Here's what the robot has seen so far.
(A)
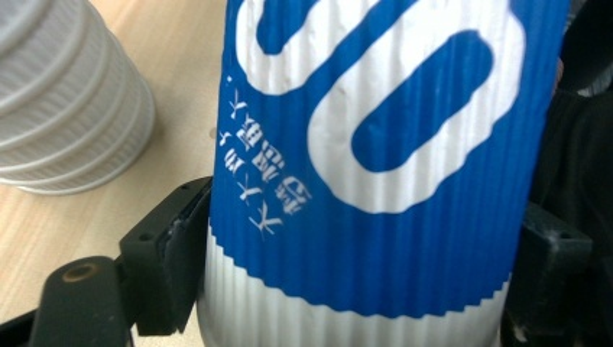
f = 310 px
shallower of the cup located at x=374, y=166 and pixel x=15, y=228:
The cup located at x=374, y=166.
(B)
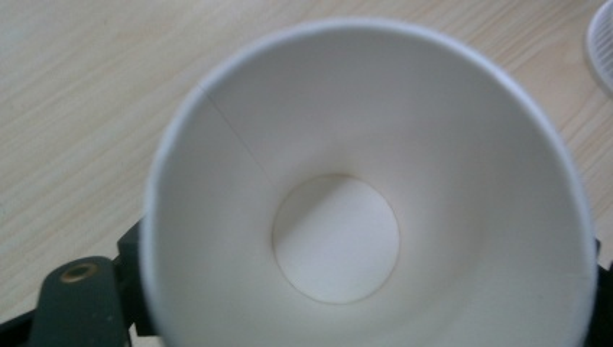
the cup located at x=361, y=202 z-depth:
0.132 metres.
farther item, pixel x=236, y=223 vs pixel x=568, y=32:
Pixel x=568, y=32.
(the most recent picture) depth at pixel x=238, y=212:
0.090 metres.
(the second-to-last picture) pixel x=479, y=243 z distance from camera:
0.045 metres.
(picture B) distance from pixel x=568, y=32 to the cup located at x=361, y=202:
0.150 metres.
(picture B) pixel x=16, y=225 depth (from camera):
0.146 metres.
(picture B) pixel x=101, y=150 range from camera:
0.155 metres.
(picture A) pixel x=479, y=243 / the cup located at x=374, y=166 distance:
0.020 metres.
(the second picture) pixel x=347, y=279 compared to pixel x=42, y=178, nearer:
Pixel x=347, y=279.
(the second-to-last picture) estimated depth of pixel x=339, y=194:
0.041 metres.
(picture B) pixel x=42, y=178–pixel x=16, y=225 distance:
0.024 metres.
